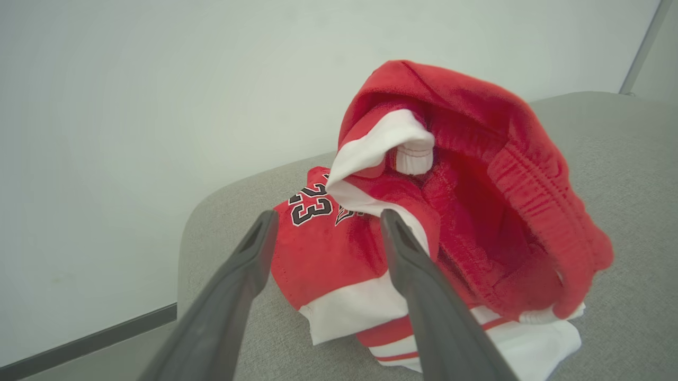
1. Locate the grey seat with one point.
(624, 159)
